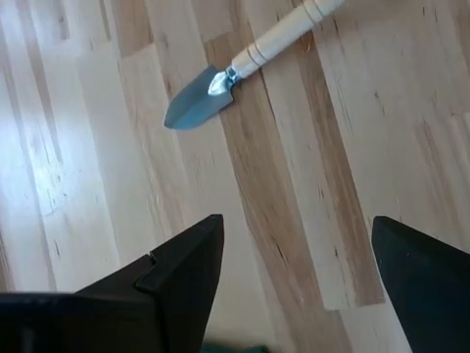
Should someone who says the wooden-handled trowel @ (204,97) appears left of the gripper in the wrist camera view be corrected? no
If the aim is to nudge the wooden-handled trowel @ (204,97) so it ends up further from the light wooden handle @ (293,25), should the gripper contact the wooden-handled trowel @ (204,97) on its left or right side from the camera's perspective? right
